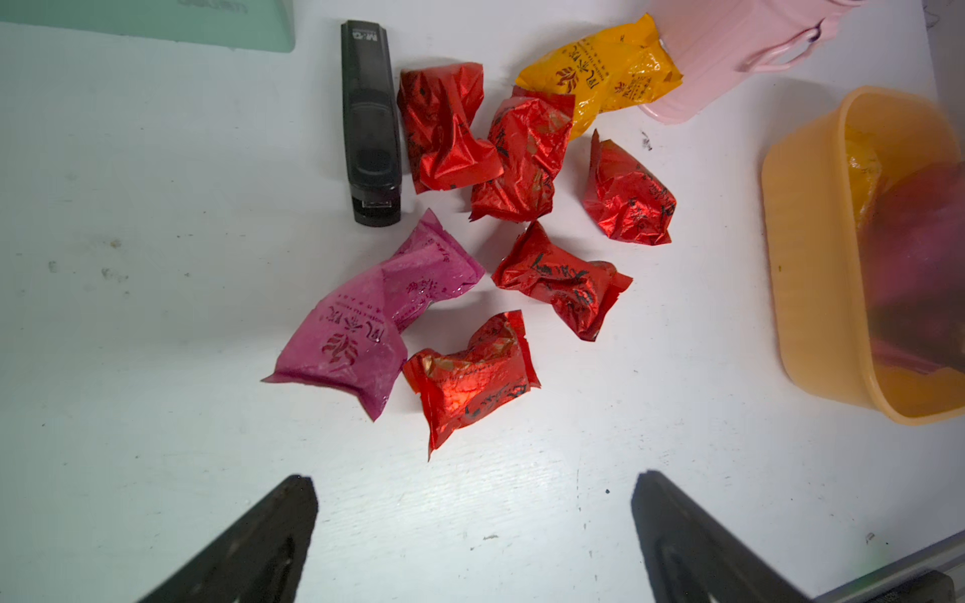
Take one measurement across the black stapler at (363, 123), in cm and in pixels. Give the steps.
Real span ≈ 3.1 cm
Edge pixels: (342, 125), (401, 120)
Span in the image = sqrt((401 - 342)^2 + (125 - 120)^2) = 59 px
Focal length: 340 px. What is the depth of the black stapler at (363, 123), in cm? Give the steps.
Distance from the camera = focal length * real span / span in the image = 340 * 3.1 / 59 = 17.9 cm
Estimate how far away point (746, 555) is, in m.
0.065
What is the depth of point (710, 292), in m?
0.289
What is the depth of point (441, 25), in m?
0.241
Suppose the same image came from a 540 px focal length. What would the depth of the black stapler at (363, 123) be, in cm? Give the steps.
Distance from the camera = focal length * real span / span in the image = 540 * 3.1 / 59 = 28.4 cm
